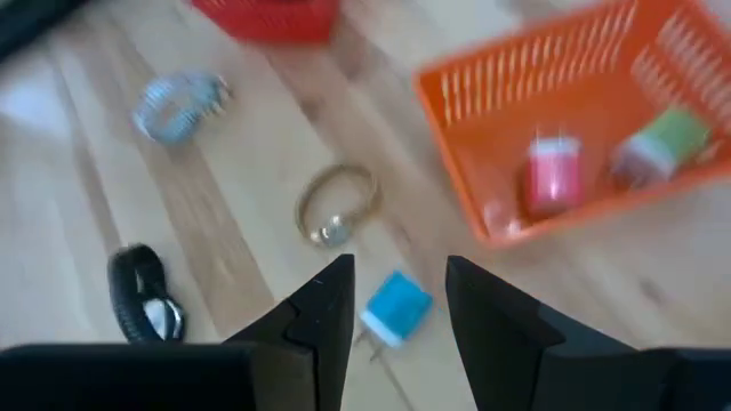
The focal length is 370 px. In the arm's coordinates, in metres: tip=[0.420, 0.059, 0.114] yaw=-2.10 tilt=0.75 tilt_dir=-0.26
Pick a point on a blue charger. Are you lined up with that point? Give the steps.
Blue charger: pixel (393, 308)
Going straight down, the gripper lands at: (430, 304)
Error right in the image ≈ -0.020 m
Error up in the image ≈ -0.002 m
Image right, in the arm's axes = (cos(yaw), sin(yaw)) = (cos(-2.10), sin(-2.10)) = (-0.505, -0.863)
Image up, in the arm's axes = (-sin(yaw), cos(yaw)) = (0.863, -0.505)
Move = error right * image right + error up * image up = -0.020 * (-0.505, -0.863) + (-0.002) * (0.863, -0.505) = (0.008, 0.018) m
New position = tip + move = (0.420, 0.059) + (0.008, 0.018) = (0.428, 0.077) m
Length of the move = sqrt(0.008^2 + 0.018^2) = 0.01970 m
Lined up (within 0.02 m)? 0.01970 < 0.02, so yes
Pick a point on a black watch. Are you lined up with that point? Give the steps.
Black watch: pixel (144, 293)
Going straight down, the gripper lands at: (430, 304)
Error right in the image ≈ -0.194 m
Error up in the image ≈ 0.011 m
Image right, in the arm's axes = (cos(yaw), sin(yaw)) = (cos(-2.10), sin(-2.10)) = (-0.505, -0.863)
Image up, in the arm's axes = (-sin(yaw), cos(yaw)) = (0.863, -0.505)
Move = error right * image right + error up * image up = -0.194 * (-0.505, -0.863) + 0.011 * (0.863, -0.505) = (0.107, 0.162) m
New position = tip + move = (0.420, 0.059) + (0.107, 0.162) = (0.527, 0.221) m
Length of the move = sqrt(0.107^2 + 0.162^2) = 0.194 m
Lined up (within 0.02 m)? 0.194 >= 0.02, so no
